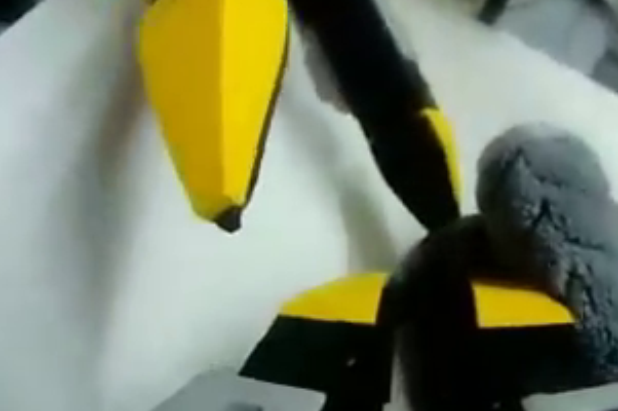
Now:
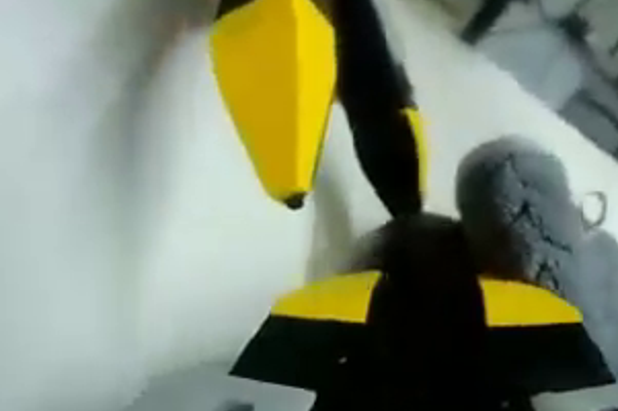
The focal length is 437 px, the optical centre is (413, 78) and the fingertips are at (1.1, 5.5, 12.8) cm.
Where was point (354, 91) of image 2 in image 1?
[361, 96]
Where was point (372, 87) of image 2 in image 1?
[381, 88]
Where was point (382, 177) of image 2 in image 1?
[406, 187]
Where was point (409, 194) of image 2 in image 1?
[443, 200]
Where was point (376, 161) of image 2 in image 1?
[397, 170]
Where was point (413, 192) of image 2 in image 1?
[448, 198]
